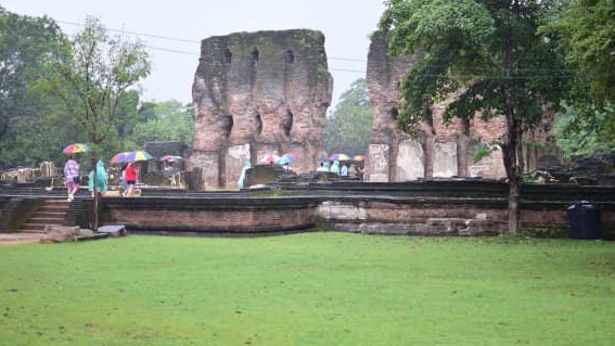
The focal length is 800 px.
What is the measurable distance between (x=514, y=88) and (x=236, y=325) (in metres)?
10.5

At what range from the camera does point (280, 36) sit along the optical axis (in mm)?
38102

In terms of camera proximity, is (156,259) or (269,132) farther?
(269,132)

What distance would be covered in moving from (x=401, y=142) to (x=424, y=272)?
895 inches

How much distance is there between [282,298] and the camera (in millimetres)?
8391

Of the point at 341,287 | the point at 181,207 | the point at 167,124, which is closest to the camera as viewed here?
the point at 341,287

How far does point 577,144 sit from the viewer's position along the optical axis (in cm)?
4015

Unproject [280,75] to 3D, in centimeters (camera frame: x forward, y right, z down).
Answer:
(3807, -129, -466)

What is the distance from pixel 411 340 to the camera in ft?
21.0

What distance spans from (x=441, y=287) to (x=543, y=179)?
1337cm

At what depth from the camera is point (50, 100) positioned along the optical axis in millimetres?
47171

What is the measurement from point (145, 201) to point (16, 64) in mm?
33020

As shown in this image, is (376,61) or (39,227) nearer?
(39,227)

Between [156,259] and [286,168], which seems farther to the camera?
[286,168]

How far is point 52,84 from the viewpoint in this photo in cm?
1854

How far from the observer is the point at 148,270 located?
10.6 m

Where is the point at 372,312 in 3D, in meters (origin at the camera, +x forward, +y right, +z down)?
(7.61, 0.62, 1.33)

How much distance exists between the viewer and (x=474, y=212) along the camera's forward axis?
16.3 meters

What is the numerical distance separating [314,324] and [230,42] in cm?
3351

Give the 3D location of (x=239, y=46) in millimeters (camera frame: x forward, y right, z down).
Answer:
(39147, -3354, -6228)

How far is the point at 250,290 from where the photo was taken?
8.95 m

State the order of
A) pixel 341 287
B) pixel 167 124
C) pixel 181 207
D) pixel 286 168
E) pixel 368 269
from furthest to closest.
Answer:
pixel 167 124 > pixel 286 168 > pixel 181 207 > pixel 368 269 > pixel 341 287

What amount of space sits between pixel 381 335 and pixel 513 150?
1008 centimetres
